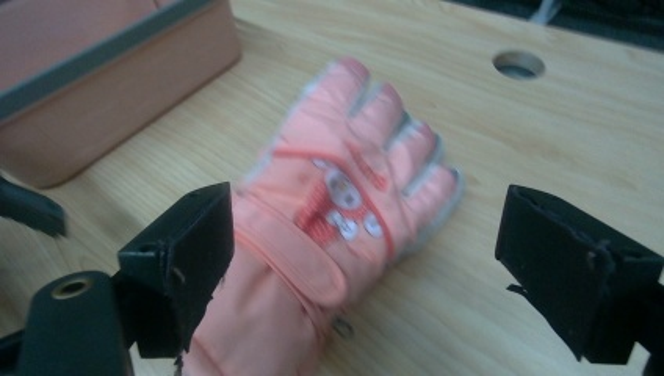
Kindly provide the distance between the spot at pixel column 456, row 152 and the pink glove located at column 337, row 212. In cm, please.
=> 14.5cm
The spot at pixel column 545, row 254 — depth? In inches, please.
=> 2.9in
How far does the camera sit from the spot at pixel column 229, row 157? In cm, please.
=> 30.0cm
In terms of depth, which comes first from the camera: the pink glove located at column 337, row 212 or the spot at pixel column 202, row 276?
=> the spot at pixel column 202, row 276
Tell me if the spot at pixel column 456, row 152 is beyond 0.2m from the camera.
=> yes
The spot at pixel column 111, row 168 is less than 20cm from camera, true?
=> no
